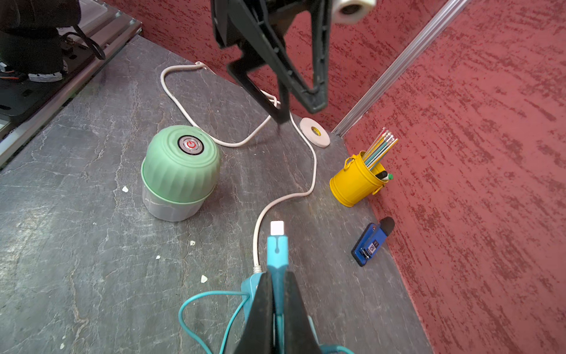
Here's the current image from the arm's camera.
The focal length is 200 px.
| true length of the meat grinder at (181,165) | 12.5 centimetres |
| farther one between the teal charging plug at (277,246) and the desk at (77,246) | the desk |
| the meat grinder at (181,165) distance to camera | 21.6 centimetres |
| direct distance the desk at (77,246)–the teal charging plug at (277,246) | 25.7 centimetres |
